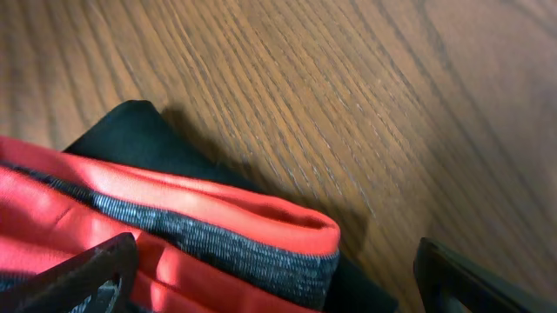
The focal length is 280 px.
Q: Please determine how far apart the surface at (532, 123) and the surface at (405, 132) are. Report lengths in cm. Just the number.
A: 6.8
Q: Would you say the surface at (253, 269) sits under 20 cm away from the camera?
A: yes
Q: i need the depth for the surface at (378, 274)
Report lengths in cm. Just the number.
A: 12.6
Q: What's the distance to the surface at (413, 284) from the camera position in cm? Just the number.
A: 12.5
Q: Tell me the distance between the surface at (139, 203) and the surface at (253, 269). Report lengths in cm. Just the number.
A: 4.7
Q: Under 7.2 cm from the camera, the surface at (532, 123)?
A: no
